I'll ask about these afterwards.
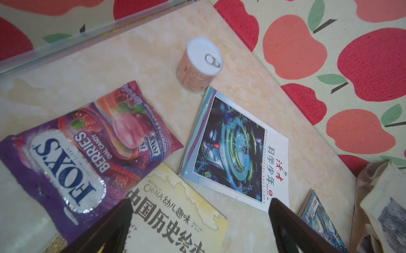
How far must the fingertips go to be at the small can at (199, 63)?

217 millimetres

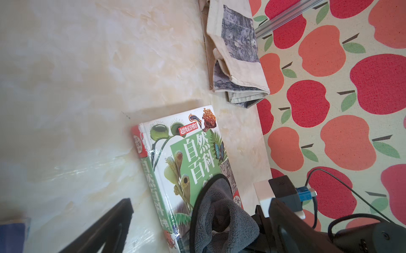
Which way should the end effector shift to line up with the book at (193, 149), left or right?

left

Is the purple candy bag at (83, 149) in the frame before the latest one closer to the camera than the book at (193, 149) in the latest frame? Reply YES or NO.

YES

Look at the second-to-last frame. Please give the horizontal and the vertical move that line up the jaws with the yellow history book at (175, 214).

left 37 millimetres, down 123 millimetres

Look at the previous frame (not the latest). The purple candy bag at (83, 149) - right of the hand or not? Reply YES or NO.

NO

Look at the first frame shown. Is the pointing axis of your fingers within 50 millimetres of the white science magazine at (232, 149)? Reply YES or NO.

NO

